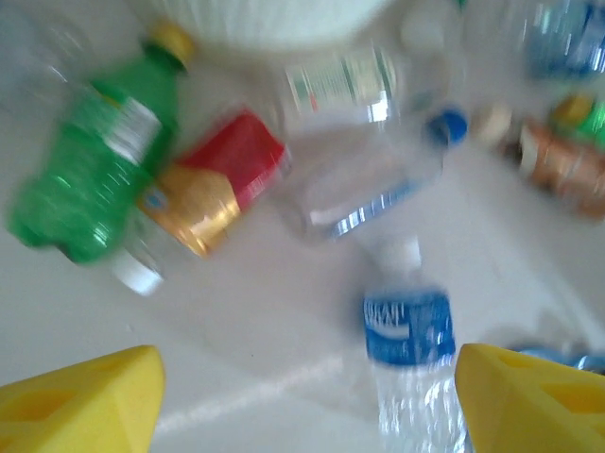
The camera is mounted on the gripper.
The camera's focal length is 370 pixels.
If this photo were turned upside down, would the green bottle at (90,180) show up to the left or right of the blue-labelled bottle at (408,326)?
right
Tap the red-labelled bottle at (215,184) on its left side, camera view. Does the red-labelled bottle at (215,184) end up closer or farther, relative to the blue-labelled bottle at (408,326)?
closer
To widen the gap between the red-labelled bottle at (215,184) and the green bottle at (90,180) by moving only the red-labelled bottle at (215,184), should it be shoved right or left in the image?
right
